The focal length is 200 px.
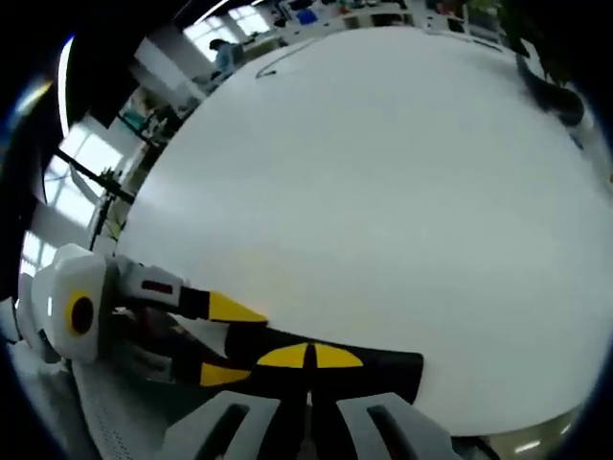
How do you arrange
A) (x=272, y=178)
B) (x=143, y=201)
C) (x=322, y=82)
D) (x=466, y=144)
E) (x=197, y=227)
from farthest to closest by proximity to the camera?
(x=143, y=201) → (x=322, y=82) → (x=197, y=227) → (x=272, y=178) → (x=466, y=144)

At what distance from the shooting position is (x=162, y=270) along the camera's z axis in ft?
0.404

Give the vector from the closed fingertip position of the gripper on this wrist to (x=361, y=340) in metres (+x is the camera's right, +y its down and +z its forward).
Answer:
(0.025, 0.008, -0.003)

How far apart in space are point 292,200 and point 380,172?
88 mm

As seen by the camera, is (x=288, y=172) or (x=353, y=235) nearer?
(x=353, y=235)

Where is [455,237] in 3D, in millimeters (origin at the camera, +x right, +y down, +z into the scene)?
(109, -8, 121)

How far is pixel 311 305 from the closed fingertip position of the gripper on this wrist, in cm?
2.6

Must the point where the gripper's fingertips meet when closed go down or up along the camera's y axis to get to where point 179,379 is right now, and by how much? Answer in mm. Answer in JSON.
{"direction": "down", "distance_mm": 38}

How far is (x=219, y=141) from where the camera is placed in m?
0.337

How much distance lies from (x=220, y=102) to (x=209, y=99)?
0.886 ft

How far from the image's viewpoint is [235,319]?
0.447ft

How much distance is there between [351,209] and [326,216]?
0.022 meters

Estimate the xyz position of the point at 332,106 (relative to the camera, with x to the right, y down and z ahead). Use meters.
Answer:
(0.034, -0.198, 0.234)

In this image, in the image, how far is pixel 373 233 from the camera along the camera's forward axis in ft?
0.492

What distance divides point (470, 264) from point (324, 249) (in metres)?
0.116

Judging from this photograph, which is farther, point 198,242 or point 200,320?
point 198,242

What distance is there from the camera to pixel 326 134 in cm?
21.4

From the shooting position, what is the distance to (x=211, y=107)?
52.7cm

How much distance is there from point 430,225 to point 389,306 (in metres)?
0.068

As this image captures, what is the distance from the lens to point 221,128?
0.365 meters

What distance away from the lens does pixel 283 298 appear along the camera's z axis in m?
0.161

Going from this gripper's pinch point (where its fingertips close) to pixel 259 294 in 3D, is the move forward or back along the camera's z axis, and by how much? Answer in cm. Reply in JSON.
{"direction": "forward", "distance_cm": 4.3}

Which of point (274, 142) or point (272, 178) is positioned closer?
point (272, 178)

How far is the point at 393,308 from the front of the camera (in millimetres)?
125

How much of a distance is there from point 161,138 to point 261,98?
7.026ft

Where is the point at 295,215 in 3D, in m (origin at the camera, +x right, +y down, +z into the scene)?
(-0.012, -0.030, 0.186)

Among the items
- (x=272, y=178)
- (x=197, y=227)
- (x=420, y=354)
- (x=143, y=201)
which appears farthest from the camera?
(x=143, y=201)
